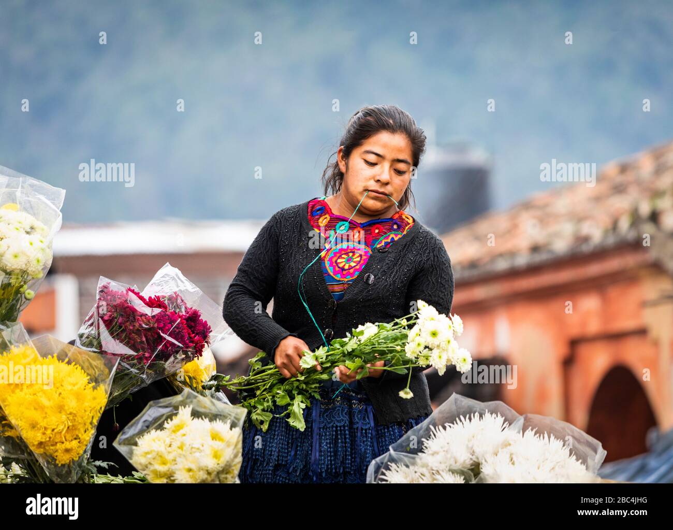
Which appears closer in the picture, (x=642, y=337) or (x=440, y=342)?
(x=440, y=342)

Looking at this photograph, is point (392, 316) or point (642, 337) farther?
point (642, 337)

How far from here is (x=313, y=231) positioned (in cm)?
468

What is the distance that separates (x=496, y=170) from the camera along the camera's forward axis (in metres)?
16.5

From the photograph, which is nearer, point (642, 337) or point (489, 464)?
point (489, 464)

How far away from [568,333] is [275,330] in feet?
27.8

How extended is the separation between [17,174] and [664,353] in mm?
7397

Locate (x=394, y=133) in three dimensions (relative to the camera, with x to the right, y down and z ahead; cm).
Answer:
(15, -33, 452)

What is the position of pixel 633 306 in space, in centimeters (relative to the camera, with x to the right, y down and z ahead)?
(196, 27, 1184)

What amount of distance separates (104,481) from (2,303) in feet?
1.59

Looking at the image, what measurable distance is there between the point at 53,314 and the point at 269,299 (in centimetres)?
1116

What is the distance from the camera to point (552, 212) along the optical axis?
44.9ft

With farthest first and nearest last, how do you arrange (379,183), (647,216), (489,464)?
1. (647,216)
2. (379,183)
3. (489,464)

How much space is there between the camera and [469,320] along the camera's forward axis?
1373cm

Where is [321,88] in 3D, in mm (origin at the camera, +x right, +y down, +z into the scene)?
(-144, -1726, 17531)

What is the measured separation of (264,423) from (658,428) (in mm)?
7245

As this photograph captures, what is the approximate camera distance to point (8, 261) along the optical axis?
415 cm

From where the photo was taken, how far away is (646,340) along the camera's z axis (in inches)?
461

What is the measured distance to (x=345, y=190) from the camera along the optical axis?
4676 mm

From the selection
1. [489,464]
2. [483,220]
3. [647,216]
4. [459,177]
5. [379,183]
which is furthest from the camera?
[459,177]

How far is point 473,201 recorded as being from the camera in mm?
17766

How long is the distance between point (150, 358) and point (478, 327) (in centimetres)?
944

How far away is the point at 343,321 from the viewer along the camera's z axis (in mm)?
4469
